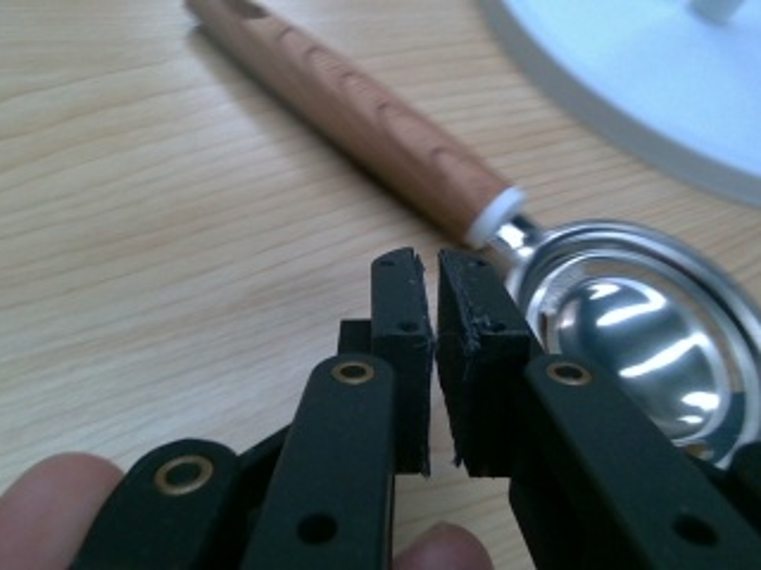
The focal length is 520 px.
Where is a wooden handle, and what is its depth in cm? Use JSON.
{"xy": [381, 131], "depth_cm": 13.4}
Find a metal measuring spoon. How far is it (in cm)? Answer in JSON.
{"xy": [633, 307], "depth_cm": 13.6}
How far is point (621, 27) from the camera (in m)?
0.204
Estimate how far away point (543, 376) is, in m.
0.071
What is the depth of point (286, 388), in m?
0.112
